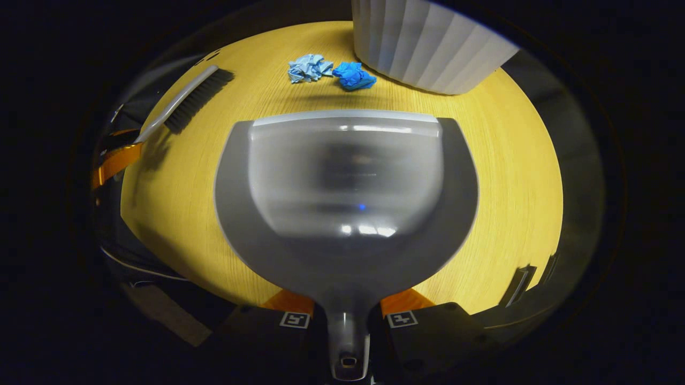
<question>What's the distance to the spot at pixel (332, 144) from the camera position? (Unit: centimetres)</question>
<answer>15</answer>
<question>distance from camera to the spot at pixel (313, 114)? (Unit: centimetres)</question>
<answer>15</answer>
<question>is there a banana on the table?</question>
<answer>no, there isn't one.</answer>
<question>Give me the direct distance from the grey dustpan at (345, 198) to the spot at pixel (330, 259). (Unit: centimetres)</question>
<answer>6</answer>
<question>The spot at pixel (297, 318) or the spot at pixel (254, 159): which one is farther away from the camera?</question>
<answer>spot at pixel (254, 159)</answer>
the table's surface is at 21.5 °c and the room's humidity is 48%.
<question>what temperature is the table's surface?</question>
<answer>the table's surface is at 21.5 °c.</answer>
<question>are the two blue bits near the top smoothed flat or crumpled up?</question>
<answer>they're both crumpled up.</answer>
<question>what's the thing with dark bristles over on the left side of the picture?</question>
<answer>it's a brush with a light grey handle.</answer>
